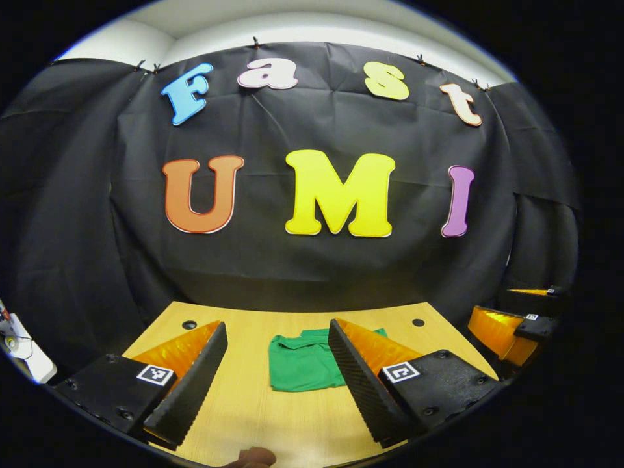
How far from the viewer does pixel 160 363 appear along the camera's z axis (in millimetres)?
63

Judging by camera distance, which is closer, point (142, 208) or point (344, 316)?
point (142, 208)

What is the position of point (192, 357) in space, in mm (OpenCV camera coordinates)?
(-60, 75, 77)

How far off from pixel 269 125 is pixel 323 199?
329 mm

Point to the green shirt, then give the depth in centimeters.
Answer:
[301,362], 46.2 centimeters

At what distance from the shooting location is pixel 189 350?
0.273ft

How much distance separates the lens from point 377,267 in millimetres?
682

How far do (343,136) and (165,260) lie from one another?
776 mm

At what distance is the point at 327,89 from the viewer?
57.0 cm

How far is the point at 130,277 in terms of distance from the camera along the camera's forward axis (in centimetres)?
54.9

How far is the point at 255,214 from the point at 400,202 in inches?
18.85

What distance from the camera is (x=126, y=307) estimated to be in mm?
525

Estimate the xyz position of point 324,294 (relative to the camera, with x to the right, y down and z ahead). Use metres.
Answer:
(0.046, 0.234, 0.690)

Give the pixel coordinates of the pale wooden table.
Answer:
(257,416)

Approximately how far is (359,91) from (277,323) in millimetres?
981

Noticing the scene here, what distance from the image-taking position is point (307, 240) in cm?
64.7

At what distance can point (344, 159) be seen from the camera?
60.8cm
